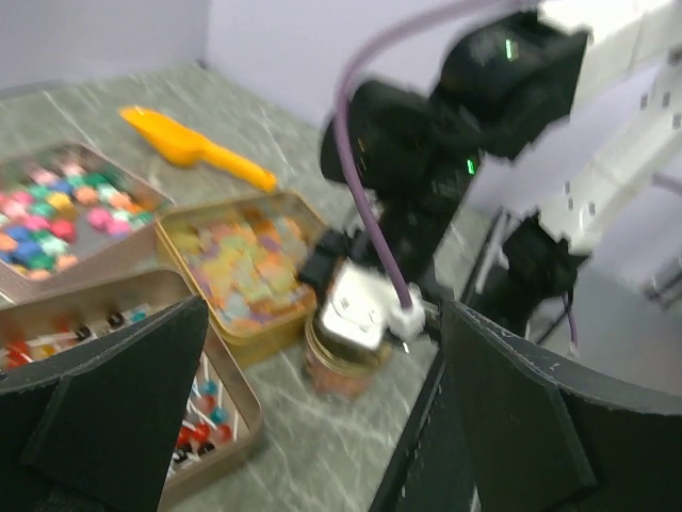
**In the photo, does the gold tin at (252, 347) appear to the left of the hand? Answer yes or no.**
Yes.

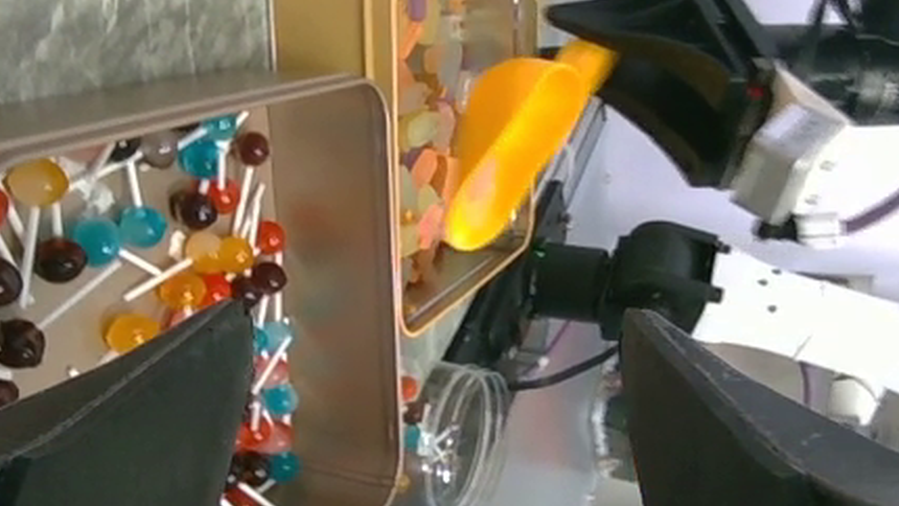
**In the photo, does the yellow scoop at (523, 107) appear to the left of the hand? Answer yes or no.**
No.

